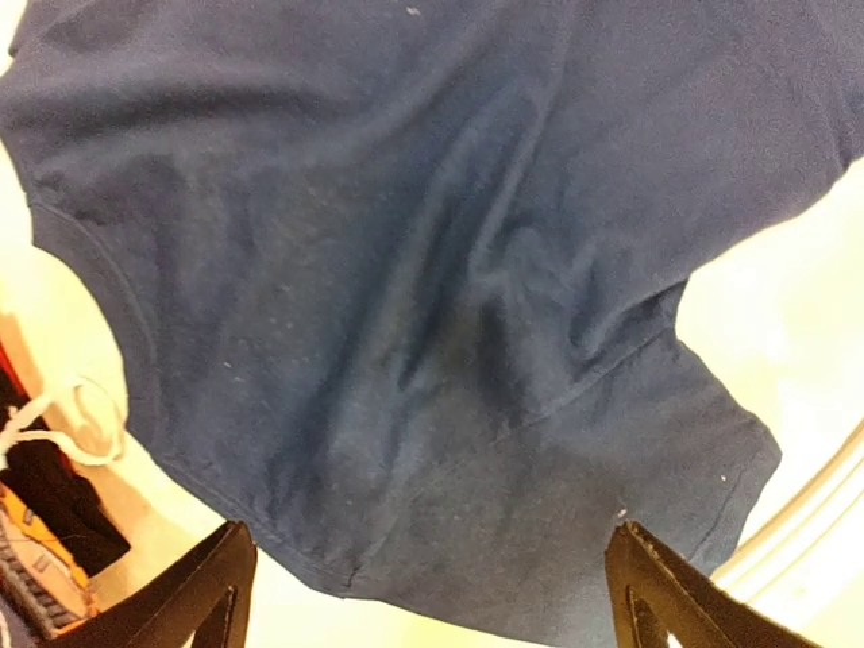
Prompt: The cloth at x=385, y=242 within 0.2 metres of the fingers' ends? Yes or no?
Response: yes

